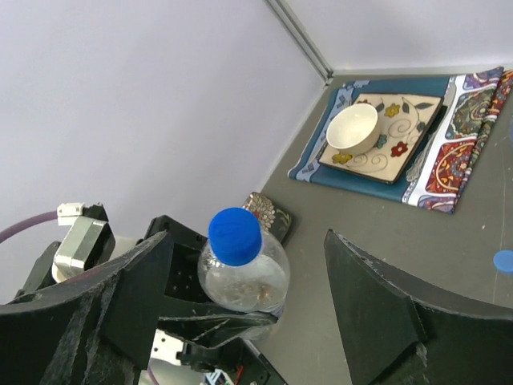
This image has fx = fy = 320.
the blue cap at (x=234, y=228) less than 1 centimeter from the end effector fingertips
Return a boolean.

false

